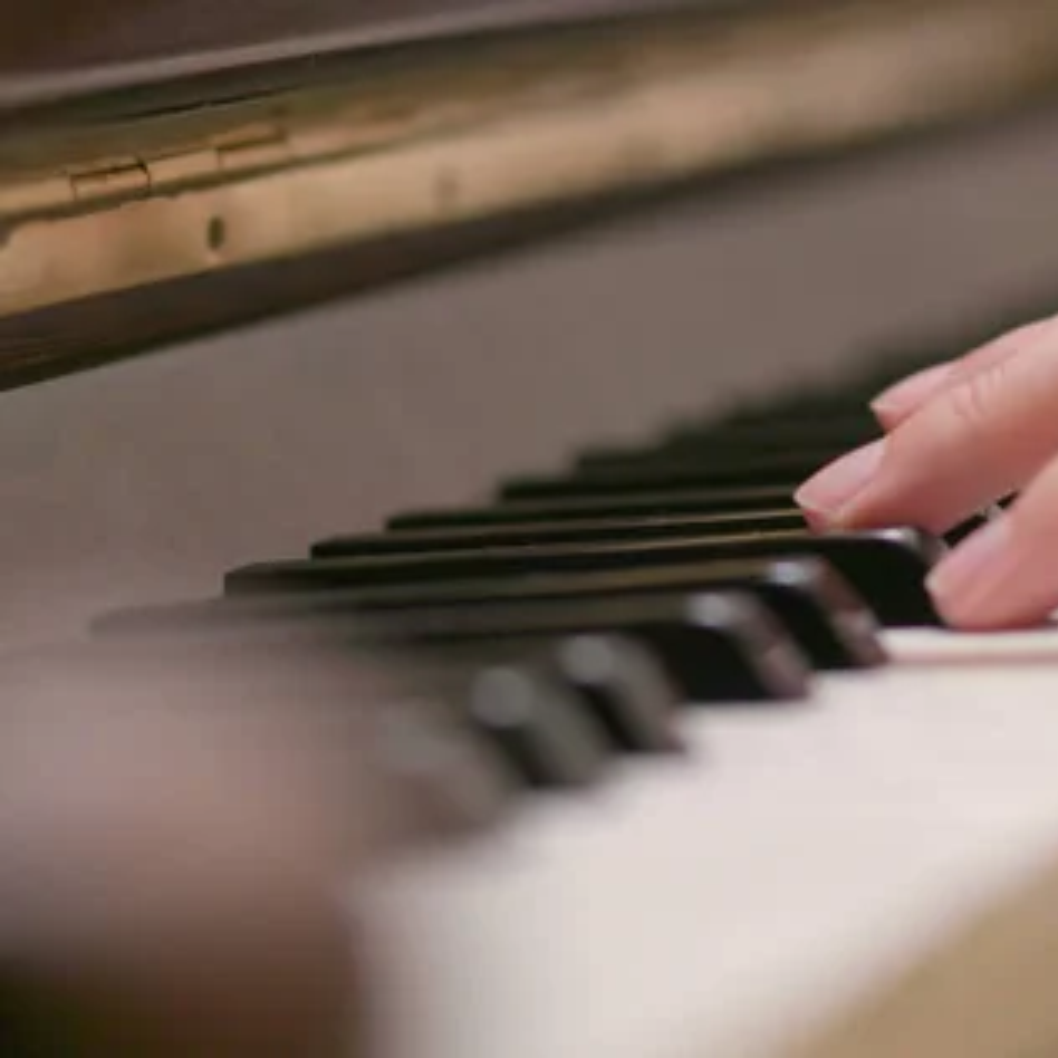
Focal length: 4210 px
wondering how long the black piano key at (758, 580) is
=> 8.5cm
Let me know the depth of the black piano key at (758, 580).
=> 46.9cm
